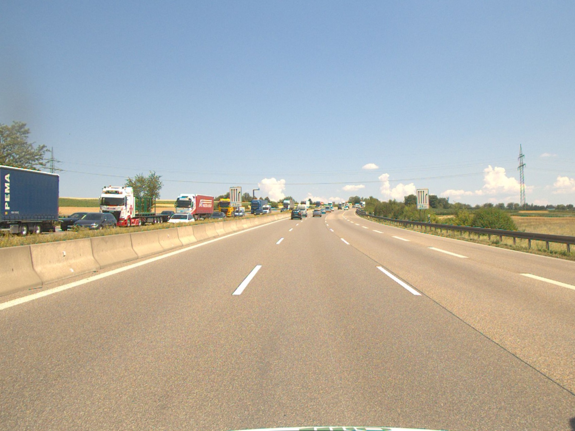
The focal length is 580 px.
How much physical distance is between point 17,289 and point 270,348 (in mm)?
6591

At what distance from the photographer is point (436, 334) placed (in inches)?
297

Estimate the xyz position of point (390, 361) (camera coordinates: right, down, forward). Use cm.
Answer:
(111, 149, 618)

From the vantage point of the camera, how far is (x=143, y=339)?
7.13 m

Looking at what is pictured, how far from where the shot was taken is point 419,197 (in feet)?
199

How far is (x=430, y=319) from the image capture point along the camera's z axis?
8.62 m

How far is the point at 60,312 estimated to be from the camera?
29.9ft

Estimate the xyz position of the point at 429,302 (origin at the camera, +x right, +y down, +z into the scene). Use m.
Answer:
(2.54, 1.48, 10.24)

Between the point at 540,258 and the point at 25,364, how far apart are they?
61.1 feet

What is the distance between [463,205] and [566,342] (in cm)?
5340

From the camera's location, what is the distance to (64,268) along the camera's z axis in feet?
44.5

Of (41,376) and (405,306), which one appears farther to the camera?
(405,306)

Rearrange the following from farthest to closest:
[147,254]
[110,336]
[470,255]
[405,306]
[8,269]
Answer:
1. [470,255]
2. [147,254]
3. [8,269]
4. [405,306]
5. [110,336]

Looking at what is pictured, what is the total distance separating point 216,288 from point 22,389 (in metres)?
6.86

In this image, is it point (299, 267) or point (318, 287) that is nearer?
point (318, 287)

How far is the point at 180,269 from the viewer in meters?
16.0

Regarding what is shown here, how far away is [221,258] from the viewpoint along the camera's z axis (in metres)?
19.5

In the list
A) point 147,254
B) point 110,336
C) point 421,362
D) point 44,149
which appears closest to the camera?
point 421,362

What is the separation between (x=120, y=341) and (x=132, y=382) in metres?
1.77

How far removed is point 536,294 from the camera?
11.3 meters

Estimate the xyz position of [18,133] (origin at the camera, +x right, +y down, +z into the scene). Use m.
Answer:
(-33.38, -9.79, 73.70)

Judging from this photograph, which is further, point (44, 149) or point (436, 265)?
point (44, 149)

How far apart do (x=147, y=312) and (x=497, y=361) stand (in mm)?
5380
